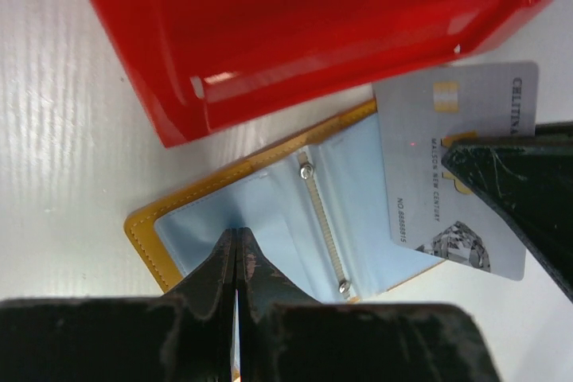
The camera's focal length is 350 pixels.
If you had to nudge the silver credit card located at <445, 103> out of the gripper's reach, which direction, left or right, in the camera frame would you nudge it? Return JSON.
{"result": "right"}
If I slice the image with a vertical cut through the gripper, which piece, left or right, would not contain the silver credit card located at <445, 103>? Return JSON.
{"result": "left"}
